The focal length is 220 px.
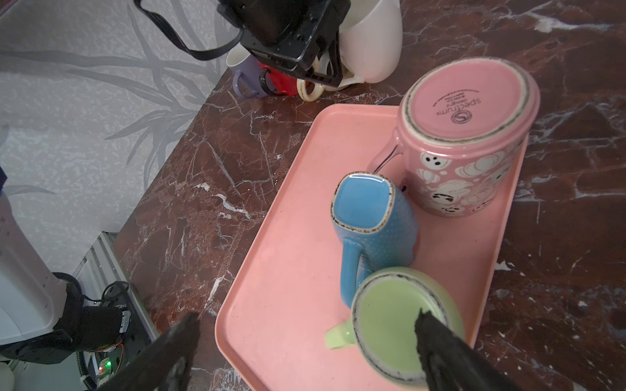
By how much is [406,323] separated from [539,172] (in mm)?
215

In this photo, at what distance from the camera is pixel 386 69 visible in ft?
0.93

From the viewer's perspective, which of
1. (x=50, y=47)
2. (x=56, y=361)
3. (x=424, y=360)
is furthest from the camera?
(x=50, y=47)

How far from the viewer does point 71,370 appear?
1.403 feet

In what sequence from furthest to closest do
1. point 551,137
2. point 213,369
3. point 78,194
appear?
point 78,194 > point 213,369 > point 551,137

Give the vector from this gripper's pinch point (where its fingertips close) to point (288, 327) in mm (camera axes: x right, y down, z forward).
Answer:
(-19, 100, 176)

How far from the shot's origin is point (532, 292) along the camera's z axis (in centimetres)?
18.9

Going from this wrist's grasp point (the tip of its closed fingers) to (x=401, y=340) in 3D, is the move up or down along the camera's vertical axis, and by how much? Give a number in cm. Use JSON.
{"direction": "down", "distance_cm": 2.9}

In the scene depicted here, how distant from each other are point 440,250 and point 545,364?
0.334ft

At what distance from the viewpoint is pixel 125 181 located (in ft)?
2.02

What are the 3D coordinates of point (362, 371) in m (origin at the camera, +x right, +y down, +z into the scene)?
(0.058, 0.163, 0.219)

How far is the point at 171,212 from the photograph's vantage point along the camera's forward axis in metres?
0.49

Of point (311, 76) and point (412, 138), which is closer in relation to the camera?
point (412, 138)

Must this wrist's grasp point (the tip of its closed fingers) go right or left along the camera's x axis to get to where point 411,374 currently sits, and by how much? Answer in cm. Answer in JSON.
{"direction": "right", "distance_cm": 6.1}

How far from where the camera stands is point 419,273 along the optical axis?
0.15 metres

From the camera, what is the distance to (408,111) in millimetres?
175

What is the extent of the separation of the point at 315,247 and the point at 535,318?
0.700ft

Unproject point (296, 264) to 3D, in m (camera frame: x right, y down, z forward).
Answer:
(-0.012, 0.086, 0.299)

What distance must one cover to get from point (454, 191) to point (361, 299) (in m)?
0.12

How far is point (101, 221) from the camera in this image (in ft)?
1.97

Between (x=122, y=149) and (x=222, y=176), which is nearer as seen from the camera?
(x=222, y=176)

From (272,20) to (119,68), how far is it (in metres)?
0.59

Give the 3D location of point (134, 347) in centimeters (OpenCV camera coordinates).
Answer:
(-28.7, 23.7, 37.1)

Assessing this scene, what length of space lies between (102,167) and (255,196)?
18.97 inches

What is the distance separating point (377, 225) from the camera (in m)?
0.17

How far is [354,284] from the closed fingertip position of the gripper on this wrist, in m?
0.11

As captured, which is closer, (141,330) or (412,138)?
(412,138)
